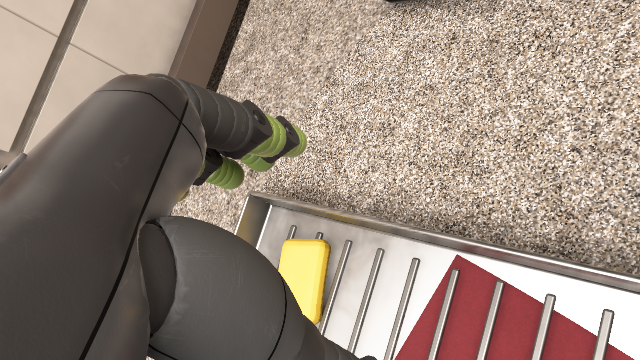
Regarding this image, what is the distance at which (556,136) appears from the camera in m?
0.557

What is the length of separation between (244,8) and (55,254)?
8.326 ft

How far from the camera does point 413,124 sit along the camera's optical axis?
676 mm

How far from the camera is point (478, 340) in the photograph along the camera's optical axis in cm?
53.0

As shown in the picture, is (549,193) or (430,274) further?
(430,274)

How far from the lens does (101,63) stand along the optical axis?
3.159 feet

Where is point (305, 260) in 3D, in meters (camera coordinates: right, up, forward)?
(-0.019, -0.106, 0.673)

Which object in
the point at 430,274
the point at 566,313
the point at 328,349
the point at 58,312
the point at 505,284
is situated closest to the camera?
the point at 58,312

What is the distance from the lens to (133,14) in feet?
3.270

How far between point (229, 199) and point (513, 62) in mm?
485

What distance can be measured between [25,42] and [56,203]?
3.058 ft

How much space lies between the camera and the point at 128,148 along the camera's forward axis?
0.104 metres

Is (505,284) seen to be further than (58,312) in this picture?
Yes

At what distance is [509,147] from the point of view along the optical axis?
58.5 cm

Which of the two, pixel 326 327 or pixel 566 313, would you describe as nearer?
pixel 566 313

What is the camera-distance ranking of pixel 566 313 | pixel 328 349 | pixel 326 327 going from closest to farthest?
pixel 328 349 → pixel 566 313 → pixel 326 327

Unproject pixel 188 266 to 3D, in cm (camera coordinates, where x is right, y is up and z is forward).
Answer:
(-2.5, -1.6, 9.6)

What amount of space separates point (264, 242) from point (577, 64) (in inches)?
18.68

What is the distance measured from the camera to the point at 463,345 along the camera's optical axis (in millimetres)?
538

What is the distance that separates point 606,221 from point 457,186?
0.163 meters

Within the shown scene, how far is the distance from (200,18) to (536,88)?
74.1 centimetres

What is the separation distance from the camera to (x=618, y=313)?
18.29 inches

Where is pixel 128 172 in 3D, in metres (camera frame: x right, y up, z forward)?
(-0.038, 0.001, 0.100)
